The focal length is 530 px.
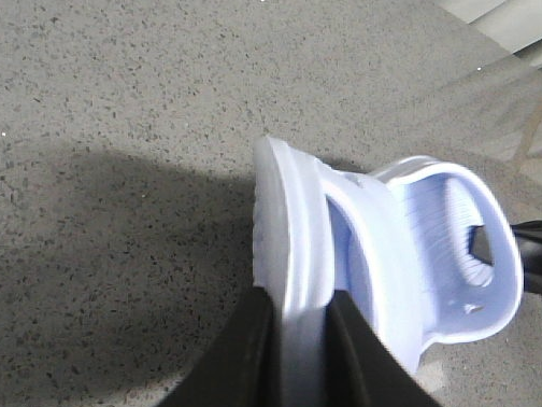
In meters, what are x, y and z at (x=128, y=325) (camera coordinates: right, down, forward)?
(-0.063, 0.054, 0.243)

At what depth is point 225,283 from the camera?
0.287 meters

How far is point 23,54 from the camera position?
242 mm

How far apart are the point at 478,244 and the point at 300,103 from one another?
157mm

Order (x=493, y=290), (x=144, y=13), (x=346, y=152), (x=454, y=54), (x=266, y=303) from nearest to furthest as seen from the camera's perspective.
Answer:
(x=266, y=303) < (x=144, y=13) < (x=493, y=290) < (x=346, y=152) < (x=454, y=54)

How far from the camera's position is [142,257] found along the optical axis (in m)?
0.256

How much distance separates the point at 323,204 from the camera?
12.3cm

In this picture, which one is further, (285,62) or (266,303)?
(285,62)

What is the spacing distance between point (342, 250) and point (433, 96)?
1.347 ft

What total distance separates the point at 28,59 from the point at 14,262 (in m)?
0.092

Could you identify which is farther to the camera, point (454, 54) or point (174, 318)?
point (454, 54)

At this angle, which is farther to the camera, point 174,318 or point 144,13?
point 144,13

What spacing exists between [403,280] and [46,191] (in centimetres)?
15.3

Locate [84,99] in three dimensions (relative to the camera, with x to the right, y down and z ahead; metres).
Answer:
(-0.089, -0.050, 0.258)

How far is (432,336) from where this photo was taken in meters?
0.327

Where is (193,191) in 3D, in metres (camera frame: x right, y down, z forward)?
(-0.042, -0.007, 0.289)

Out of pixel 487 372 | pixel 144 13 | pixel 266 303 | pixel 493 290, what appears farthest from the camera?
pixel 487 372

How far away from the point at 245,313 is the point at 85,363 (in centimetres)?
15.1

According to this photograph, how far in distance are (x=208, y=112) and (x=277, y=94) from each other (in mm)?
71

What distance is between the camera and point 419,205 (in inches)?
13.01

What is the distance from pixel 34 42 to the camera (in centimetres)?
24.8

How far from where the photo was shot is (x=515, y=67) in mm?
817

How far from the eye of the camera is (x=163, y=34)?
30.6 cm
